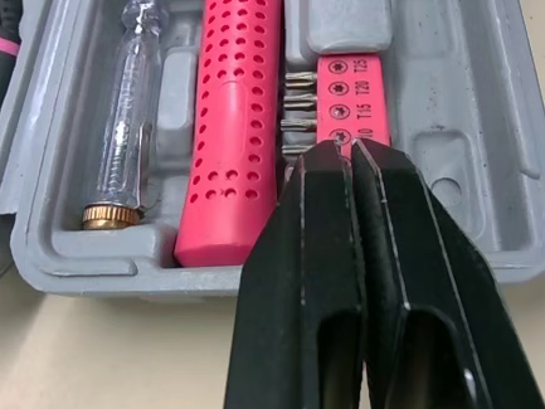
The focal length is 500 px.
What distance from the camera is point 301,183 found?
0.082 meters

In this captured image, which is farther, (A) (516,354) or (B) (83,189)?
(B) (83,189)

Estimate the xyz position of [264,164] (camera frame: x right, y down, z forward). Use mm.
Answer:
(-2, -10, 117)

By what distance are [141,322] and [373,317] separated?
0.085 meters

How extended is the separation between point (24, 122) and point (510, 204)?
0.117m

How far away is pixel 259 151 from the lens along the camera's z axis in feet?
0.384

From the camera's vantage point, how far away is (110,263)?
10.8cm

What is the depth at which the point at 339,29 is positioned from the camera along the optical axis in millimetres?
121

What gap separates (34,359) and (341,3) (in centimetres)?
12.3

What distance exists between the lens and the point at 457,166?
0.126m

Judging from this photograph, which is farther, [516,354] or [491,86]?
[491,86]

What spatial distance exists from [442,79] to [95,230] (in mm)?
95

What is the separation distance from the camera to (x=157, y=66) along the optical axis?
5.49 inches

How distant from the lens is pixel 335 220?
0.222 ft

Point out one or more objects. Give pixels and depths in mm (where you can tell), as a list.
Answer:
- pink perforated handle (234, 95): 121 mm
- pink bit holder (353, 100): 119 mm
- clear tester screwdriver (130, 108)

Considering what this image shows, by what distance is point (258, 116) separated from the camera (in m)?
0.120

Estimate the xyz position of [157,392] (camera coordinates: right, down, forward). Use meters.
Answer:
(-0.028, 0.045, 0.126)
